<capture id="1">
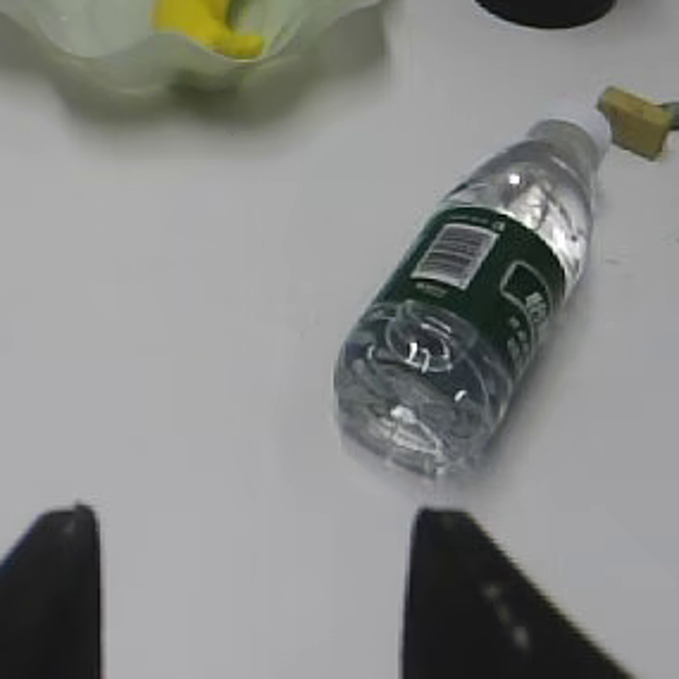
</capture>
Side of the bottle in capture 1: right.
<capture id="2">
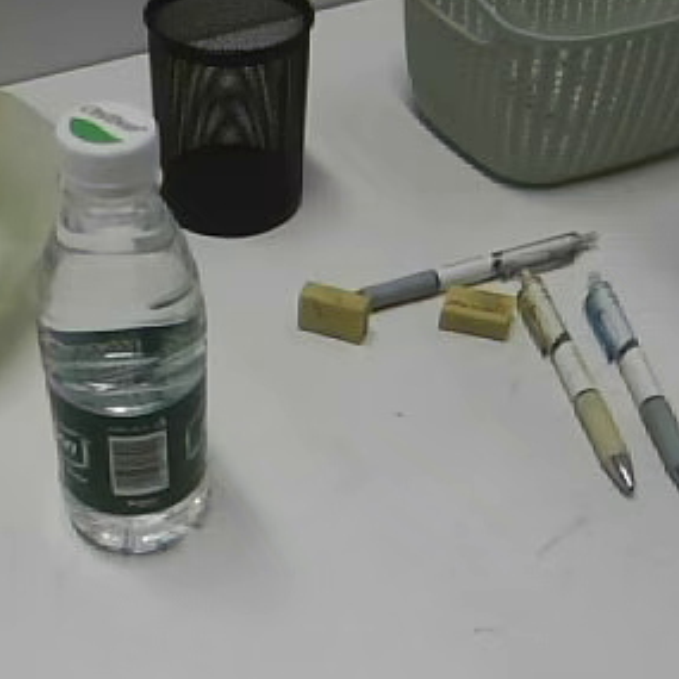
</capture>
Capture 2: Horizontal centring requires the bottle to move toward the right.
